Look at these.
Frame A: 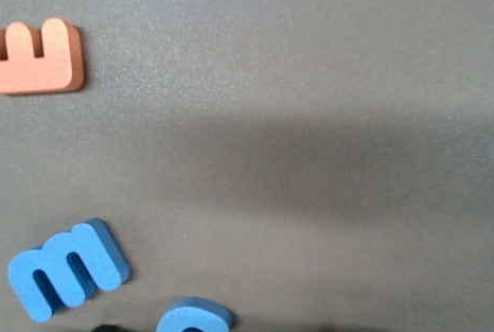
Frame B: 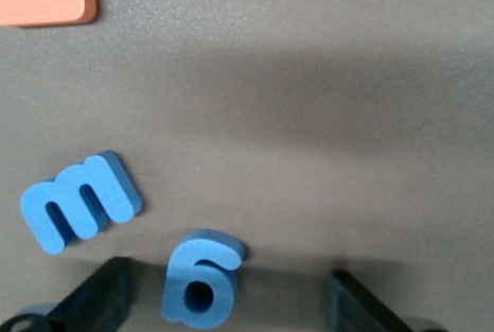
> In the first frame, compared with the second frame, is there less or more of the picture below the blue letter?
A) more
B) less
B)
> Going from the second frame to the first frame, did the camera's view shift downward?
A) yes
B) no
B)
